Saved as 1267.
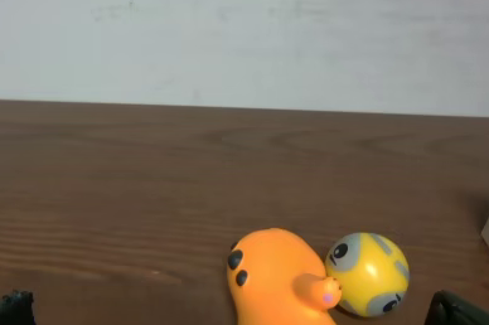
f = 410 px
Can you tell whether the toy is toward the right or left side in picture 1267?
right
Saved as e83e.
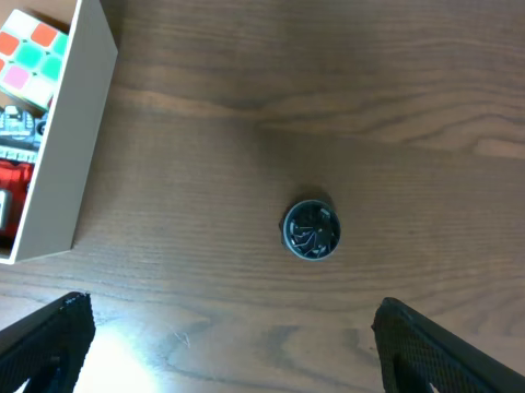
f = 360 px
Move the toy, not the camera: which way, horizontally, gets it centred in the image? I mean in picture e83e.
right
